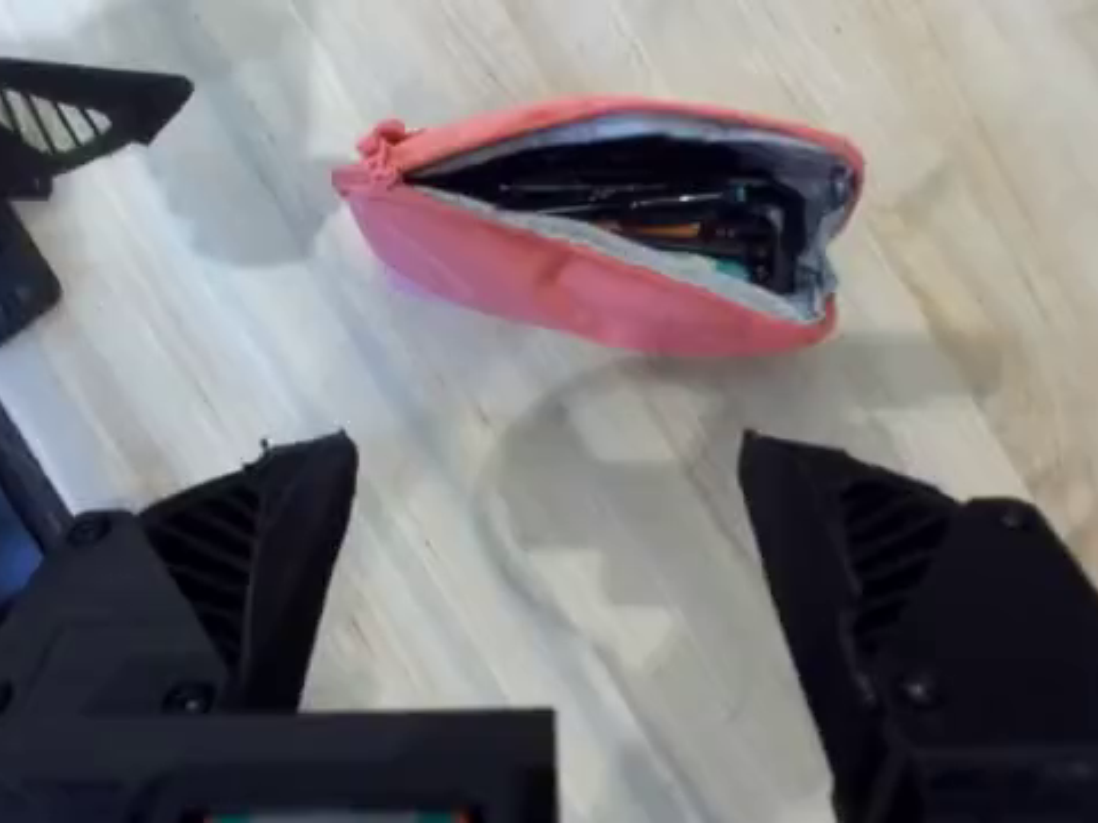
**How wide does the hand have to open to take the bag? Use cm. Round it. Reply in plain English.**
Just about 10 cm.

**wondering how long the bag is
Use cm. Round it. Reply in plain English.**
Around 21 cm, longest side.

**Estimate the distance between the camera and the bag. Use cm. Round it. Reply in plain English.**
34 cm.

